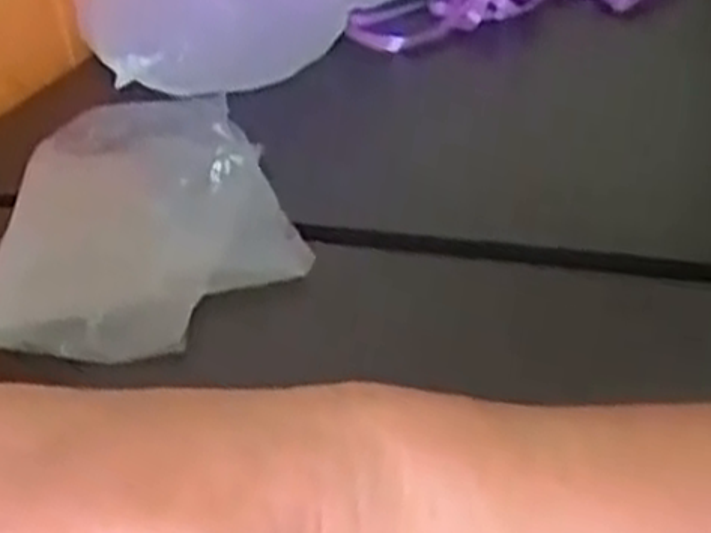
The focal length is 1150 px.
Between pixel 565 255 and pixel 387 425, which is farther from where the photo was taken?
pixel 565 255

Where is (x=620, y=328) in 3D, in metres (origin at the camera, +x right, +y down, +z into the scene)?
(0.126, 0.029, 0.539)

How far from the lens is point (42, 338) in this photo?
0.524m

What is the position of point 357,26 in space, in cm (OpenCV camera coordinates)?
(0.2, -16.2, 78.6)

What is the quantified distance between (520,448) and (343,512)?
0.049m

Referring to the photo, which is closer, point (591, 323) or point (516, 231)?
point (591, 323)

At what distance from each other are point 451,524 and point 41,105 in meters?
0.540

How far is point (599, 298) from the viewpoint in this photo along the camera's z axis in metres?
0.531

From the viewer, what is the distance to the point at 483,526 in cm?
25.4

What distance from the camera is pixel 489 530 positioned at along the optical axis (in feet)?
0.834

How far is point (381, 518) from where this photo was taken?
243mm

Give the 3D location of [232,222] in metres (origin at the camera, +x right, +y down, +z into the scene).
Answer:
(-0.062, -0.022, 0.589)

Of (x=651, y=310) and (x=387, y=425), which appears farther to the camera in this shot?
(x=651, y=310)

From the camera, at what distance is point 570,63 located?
94.2 cm

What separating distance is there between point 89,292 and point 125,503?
1.113 feet

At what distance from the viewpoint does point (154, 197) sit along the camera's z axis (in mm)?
598

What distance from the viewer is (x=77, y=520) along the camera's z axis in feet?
0.665

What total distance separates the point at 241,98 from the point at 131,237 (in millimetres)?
209

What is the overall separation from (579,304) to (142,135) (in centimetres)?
27.0

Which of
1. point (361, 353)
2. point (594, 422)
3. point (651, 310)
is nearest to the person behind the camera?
point (594, 422)

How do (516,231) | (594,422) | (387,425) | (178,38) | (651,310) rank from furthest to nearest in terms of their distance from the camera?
1. (516,231)
2. (178,38)
3. (651,310)
4. (594,422)
5. (387,425)

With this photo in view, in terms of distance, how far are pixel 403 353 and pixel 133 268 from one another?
0.139m

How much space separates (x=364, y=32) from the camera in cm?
77.8
